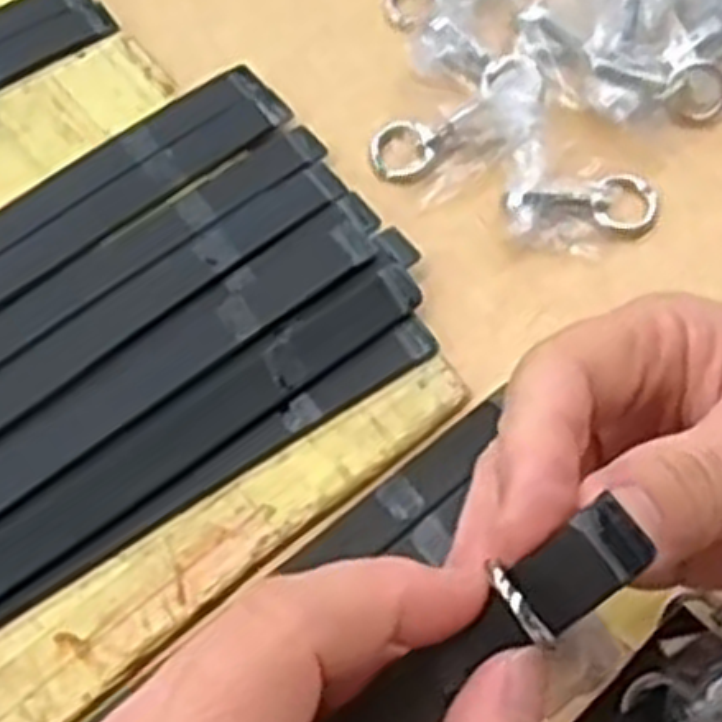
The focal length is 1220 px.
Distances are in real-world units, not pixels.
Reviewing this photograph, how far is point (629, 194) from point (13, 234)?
200mm

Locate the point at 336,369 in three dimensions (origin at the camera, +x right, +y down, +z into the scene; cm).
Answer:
(-0.7, 0.2, 36.2)

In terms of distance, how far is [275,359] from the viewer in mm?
360

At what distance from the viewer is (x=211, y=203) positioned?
1.275 feet

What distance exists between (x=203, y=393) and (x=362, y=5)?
16.4 cm

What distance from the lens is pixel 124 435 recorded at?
361mm

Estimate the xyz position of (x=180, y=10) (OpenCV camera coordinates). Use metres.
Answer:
(-0.066, -0.128, 0.438)

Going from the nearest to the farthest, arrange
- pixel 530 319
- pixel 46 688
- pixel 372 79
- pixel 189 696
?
pixel 189 696 → pixel 46 688 → pixel 530 319 → pixel 372 79

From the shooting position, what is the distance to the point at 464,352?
14.77 inches

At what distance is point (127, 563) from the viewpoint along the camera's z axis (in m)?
0.34

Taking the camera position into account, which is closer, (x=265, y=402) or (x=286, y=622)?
(x=286, y=622)

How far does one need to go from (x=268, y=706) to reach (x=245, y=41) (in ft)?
0.94

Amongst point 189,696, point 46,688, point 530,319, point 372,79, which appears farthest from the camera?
point 372,79

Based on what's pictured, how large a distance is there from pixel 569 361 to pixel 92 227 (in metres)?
0.19

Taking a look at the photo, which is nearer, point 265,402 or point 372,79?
point 265,402

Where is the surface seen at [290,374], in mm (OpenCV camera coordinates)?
(-21, 4, 358)

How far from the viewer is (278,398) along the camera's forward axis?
357 mm

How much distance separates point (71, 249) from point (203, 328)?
59 mm

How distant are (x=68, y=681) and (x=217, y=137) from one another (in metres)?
0.18

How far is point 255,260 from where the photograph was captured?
371mm

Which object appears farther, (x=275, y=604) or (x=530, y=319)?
(x=530, y=319)

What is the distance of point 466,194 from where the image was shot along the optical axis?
0.40 m

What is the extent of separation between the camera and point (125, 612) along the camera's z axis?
0.34m
